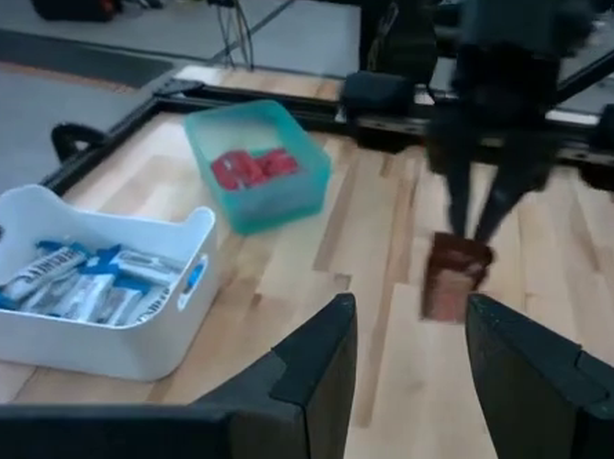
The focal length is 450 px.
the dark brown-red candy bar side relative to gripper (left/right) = right
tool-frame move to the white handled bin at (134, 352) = left by 0.183m, then down by 0.135m, then forward by 0.176m
